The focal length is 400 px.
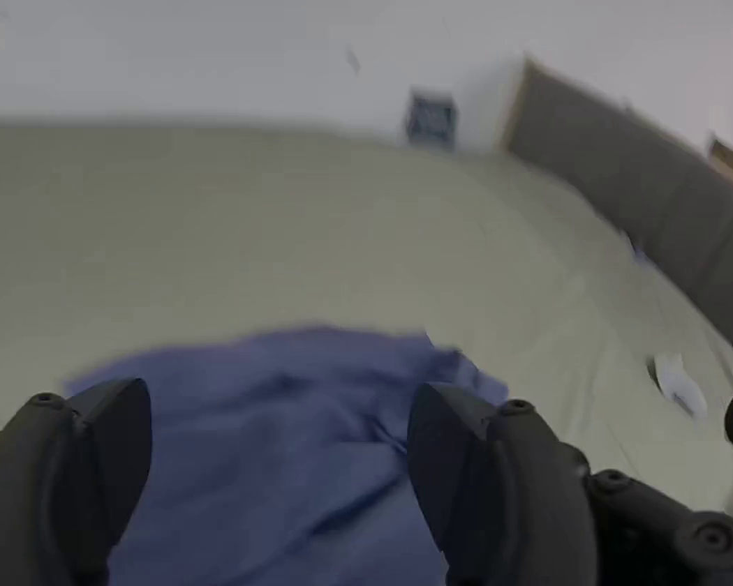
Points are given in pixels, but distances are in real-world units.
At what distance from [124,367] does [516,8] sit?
4.549 feet

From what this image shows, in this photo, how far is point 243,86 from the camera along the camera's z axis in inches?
34.47

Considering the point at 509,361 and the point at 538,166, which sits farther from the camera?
the point at 538,166

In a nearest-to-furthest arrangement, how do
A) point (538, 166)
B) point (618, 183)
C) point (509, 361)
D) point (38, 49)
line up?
point (509, 361), point (38, 49), point (618, 183), point (538, 166)

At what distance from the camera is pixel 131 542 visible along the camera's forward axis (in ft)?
0.722

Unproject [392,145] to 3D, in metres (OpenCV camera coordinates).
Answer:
(0.075, -0.369, 0.958)

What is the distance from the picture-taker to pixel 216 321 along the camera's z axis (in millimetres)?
400

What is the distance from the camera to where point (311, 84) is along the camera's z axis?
945 mm

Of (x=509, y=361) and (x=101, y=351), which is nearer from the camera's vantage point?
(x=101, y=351)

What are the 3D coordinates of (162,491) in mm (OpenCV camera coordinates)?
(-145, 161, 256)

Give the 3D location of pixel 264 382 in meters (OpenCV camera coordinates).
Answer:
(-0.088, 0.083, 0.344)

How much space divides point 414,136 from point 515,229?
56.4 cm

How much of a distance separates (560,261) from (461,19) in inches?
30.78

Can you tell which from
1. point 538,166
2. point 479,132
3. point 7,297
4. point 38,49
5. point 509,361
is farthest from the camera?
point 479,132

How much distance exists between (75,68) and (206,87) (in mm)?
349

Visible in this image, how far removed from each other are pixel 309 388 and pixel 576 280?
0.549 meters

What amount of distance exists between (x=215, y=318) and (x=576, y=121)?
1088mm

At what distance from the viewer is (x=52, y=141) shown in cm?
55.9

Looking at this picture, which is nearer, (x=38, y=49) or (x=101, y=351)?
(x=101, y=351)

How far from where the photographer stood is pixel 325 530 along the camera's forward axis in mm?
278

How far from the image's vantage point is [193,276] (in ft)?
1.427

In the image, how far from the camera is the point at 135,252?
429mm

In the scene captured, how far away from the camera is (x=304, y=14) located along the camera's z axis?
808 mm
